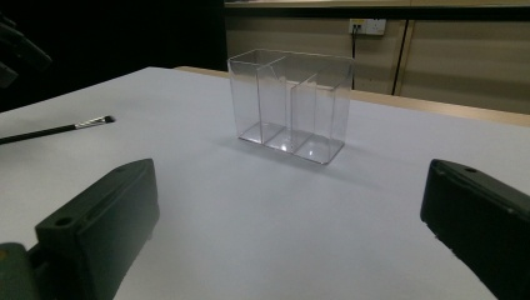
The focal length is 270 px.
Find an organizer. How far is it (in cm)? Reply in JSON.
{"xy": [290, 106], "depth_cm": 28.0}
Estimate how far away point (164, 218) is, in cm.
24.0
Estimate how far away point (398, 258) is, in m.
0.194
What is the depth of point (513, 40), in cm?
110.7
